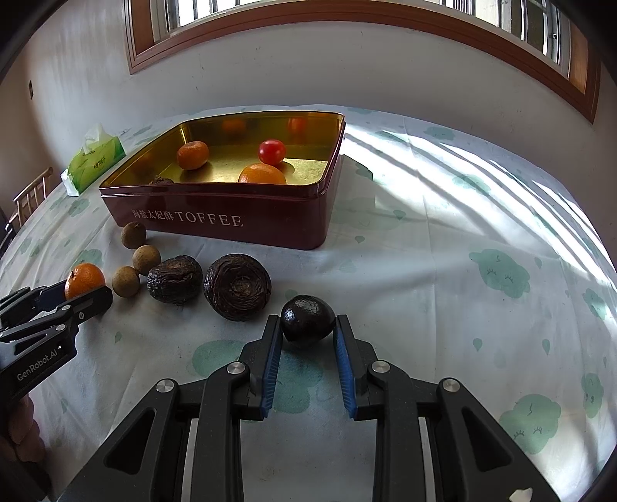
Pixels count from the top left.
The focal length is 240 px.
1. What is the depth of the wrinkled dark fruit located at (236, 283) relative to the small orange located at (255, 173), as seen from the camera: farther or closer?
closer
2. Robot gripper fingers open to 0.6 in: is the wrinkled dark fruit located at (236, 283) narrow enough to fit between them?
No
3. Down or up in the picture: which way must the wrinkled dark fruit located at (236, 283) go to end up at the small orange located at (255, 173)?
up
